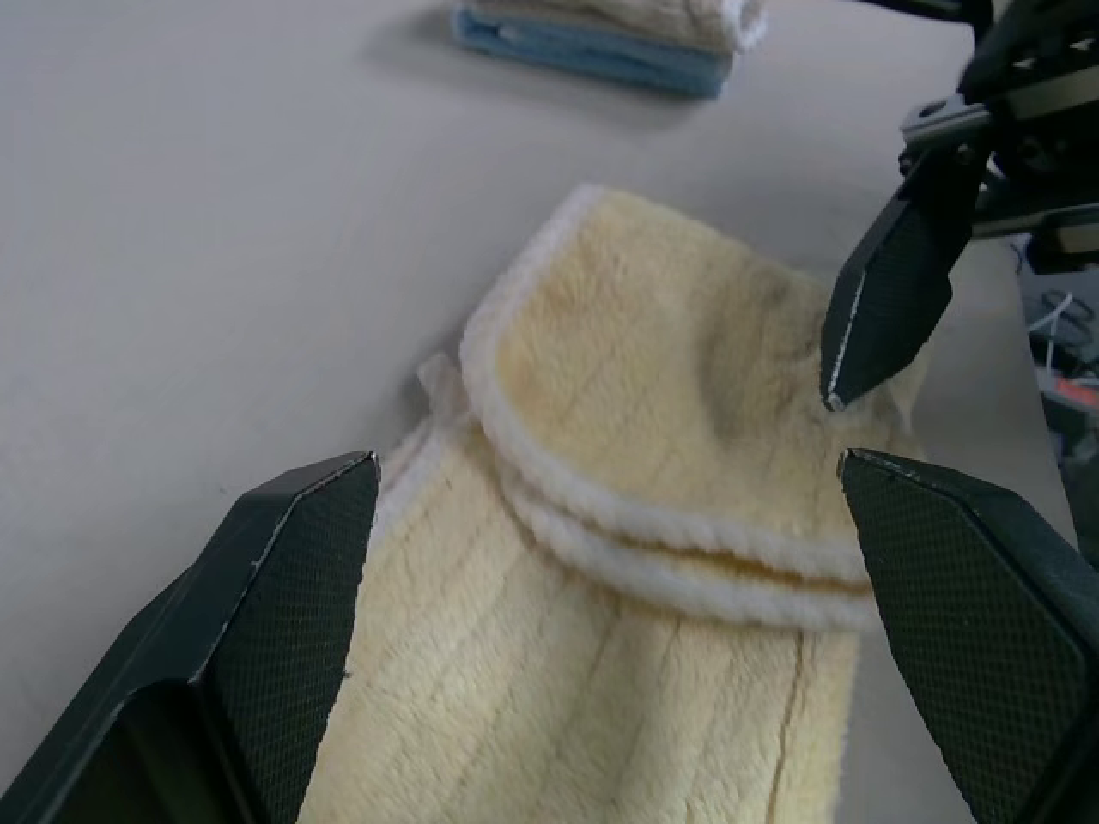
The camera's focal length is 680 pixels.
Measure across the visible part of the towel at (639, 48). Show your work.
Actual size ≈ 15.7 cm
Edge pixels: (474, 48), (747, 48)
Size in pixels = 747 - 474 = 273 px
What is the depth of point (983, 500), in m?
0.07
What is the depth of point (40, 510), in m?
0.16
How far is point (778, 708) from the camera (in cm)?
13.8
